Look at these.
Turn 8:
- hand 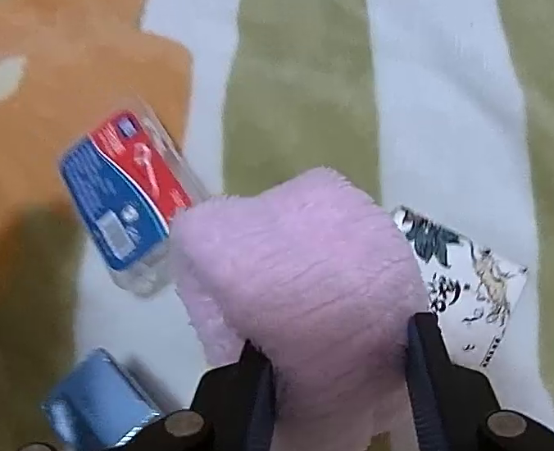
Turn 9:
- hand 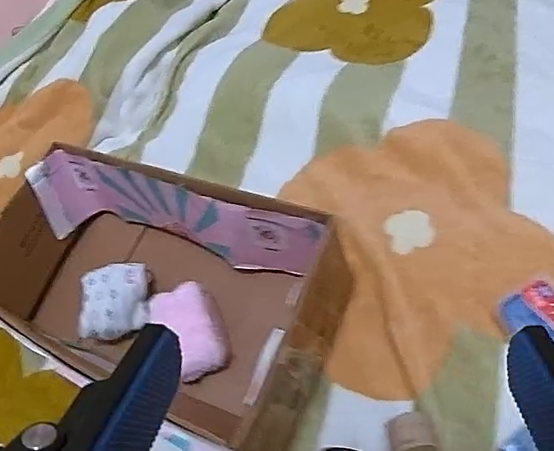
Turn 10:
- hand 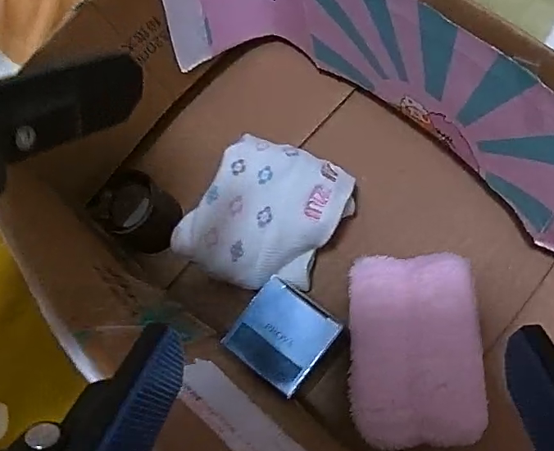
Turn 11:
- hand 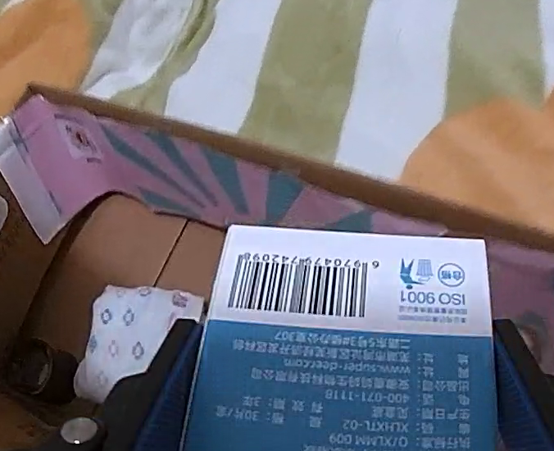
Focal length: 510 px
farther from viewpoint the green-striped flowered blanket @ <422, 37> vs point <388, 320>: The green-striped flowered blanket @ <422, 37>
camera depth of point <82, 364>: 24.2cm
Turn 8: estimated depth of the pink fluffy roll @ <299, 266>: 11.6cm
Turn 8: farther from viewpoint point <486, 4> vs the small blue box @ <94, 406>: Point <486, 4>
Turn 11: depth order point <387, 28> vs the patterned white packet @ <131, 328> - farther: Point <387, 28>
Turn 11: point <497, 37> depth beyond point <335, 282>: 22.4cm
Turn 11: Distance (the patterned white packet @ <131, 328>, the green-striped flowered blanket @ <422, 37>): 28.4cm
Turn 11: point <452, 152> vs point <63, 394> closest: Point <63, 394>
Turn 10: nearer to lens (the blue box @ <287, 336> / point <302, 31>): The blue box @ <287, 336>
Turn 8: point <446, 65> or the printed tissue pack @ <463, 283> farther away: Point <446, 65>
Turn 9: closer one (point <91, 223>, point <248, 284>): Point <248, 284>
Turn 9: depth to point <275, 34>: 66.0cm
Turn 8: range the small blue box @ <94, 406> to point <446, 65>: 20.9cm
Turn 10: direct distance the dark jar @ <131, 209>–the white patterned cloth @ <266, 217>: 7.9cm
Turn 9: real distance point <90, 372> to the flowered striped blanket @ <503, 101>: 48.1cm
